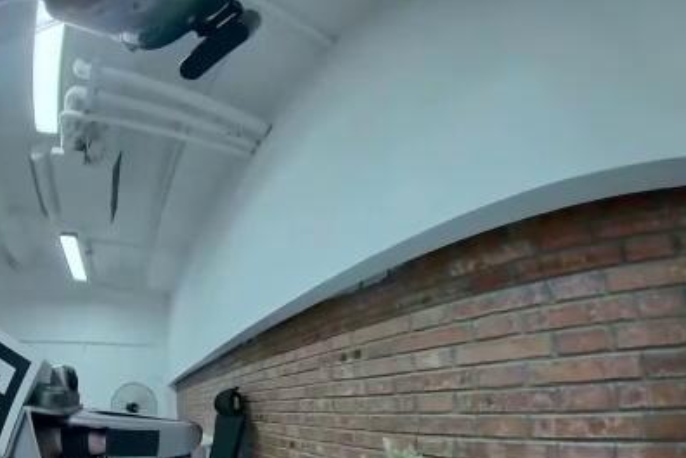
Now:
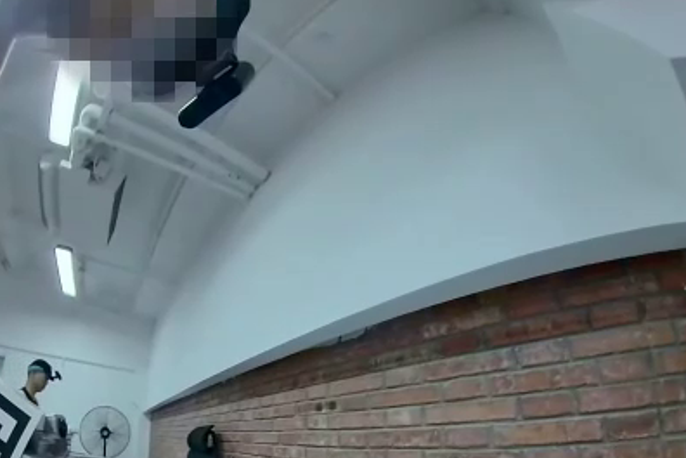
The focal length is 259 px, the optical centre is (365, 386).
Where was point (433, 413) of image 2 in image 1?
[464, 354]
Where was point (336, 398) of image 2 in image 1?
[361, 346]
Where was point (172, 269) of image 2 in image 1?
[180, 240]
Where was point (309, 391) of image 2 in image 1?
[332, 342]
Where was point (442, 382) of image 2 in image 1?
[472, 321]
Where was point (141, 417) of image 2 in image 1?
[166, 389]
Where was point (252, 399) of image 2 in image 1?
[274, 357]
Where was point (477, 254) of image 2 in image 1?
[504, 182]
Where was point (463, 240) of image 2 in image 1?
[488, 169]
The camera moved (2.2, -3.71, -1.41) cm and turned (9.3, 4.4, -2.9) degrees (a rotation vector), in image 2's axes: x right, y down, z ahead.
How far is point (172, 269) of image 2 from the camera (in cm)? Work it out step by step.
Match in image 1: (180, 240)
Lens distortion: too large to triangulate
Depth ~ 272.4 cm
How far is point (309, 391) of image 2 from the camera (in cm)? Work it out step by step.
Match in image 1: (332, 342)
Lens distortion: small
With the camera's turn undone = (332, 342) rotated by (-9.3, -4.4, 2.9) degrees = (313, 382)
Disparity in y = 382 - 391 = -9 px, too small to triangulate
Depth ~ 99.4 cm
